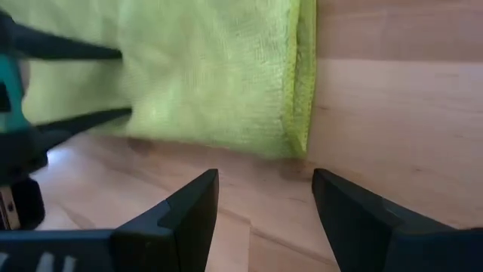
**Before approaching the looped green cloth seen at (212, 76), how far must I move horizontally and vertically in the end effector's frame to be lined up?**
2.7 centimeters left and 4.0 centimeters up

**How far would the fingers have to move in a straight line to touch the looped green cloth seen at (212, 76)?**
5.8 centimeters

